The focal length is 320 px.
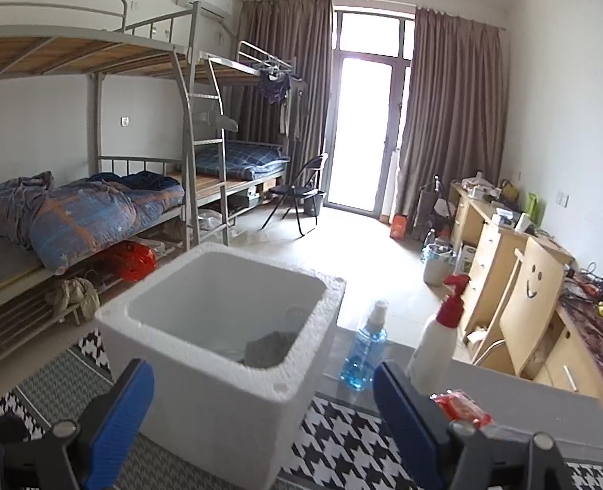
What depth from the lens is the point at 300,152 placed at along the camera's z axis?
3624 mm

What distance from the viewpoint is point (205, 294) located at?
0.339 metres

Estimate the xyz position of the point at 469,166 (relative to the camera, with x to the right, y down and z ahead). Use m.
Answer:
(1.905, -0.913, 3.147)

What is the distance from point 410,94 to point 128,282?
10.868ft

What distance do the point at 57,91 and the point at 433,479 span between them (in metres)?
2.595

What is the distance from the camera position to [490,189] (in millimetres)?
2462

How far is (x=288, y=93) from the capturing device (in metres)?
3.044

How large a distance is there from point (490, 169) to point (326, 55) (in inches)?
88.25

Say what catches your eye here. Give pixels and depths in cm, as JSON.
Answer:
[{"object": "grey cloth", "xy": [270, 347], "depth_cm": 25.3}, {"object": "white pump bottle", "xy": [435, 347], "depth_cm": 28.9}, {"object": "red packet", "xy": [461, 404], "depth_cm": 33.7}, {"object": "blue spray bottle", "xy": [363, 347], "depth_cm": 36.1}]

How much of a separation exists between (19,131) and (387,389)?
2.405 meters

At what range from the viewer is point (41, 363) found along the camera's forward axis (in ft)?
3.332

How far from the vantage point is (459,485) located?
0.051 metres

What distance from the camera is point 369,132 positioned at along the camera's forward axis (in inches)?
139.50

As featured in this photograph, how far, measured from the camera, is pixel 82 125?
6.222 feet

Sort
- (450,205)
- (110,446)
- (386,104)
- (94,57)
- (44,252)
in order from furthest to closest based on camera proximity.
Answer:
(386,104), (450,205), (94,57), (44,252), (110,446)

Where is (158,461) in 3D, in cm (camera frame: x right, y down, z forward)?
(-13.8, 21.5, 23.6)

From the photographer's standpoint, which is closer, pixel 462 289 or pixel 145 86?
pixel 462 289

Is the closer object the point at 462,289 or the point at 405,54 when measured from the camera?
the point at 462,289
